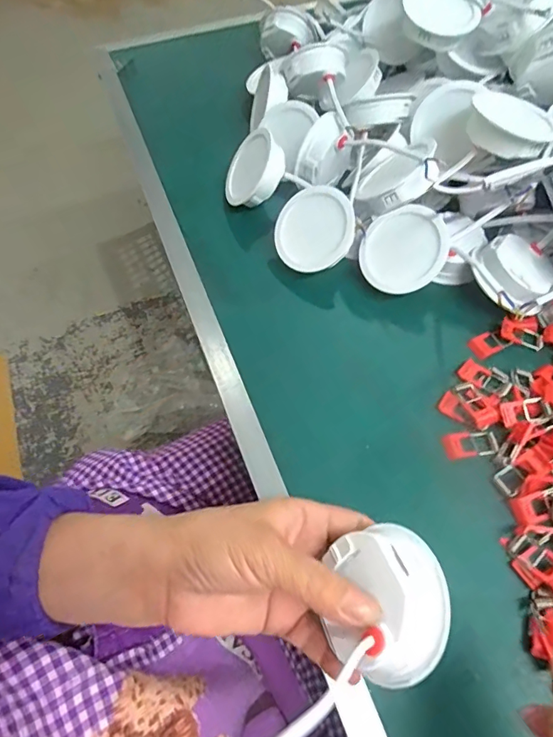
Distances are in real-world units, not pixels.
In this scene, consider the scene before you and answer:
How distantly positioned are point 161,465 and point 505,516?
304 millimetres

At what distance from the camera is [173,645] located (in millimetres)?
325

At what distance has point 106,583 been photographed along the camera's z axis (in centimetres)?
23.7

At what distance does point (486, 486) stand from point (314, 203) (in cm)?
26.0

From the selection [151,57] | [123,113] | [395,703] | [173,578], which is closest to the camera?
[173,578]

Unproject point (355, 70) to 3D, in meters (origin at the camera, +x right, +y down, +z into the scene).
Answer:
(0.083, -0.313, 0.480)

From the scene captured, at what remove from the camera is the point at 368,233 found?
0.389 metres

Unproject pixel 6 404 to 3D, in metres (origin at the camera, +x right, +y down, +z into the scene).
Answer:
(-0.778, 0.104, 1.317)

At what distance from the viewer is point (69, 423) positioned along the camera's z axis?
1.188m

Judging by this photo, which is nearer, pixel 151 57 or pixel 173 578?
pixel 173 578

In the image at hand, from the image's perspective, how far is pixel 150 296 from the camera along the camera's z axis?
54.71 inches

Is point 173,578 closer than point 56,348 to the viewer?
Yes

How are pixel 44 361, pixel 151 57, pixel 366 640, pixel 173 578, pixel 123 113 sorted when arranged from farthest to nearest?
pixel 44 361, pixel 123 113, pixel 151 57, pixel 173 578, pixel 366 640

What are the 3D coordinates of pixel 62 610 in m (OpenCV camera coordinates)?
(-0.113, 0.128, 0.242)

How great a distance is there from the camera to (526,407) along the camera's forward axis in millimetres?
329

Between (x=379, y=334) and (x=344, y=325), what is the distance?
0.029 metres

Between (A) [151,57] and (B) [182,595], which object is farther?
(A) [151,57]

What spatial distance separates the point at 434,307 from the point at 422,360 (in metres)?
0.057

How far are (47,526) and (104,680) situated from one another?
97mm

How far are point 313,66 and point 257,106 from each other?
0.231 feet

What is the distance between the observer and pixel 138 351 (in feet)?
4.241

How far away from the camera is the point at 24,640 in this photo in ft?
0.857

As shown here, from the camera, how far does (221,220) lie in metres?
0.445
